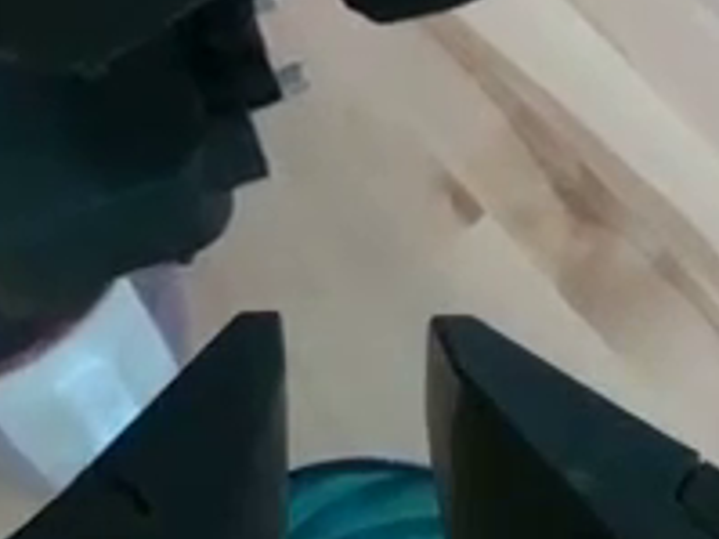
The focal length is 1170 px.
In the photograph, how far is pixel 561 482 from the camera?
0.079m

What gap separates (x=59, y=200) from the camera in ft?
0.663

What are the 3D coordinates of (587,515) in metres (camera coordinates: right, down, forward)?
(0.014, 0.015, 0.075)

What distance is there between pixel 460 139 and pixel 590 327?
0.289 feet

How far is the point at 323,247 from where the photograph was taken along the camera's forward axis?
453mm

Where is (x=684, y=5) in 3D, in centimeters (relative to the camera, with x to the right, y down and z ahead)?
(13.6, -11.1, 49.4)

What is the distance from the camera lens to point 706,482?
78 mm

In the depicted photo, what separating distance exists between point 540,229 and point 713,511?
39.3 cm

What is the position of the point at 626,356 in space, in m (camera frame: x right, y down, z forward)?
(0.099, 0.031, 0.452)

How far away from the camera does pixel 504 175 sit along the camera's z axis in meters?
0.467

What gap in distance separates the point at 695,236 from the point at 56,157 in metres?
0.323

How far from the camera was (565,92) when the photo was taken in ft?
1.571

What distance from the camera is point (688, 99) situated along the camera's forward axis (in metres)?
0.483

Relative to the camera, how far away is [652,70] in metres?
0.485

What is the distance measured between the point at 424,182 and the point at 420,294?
0.148 feet

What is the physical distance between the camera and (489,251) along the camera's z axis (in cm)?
45.8
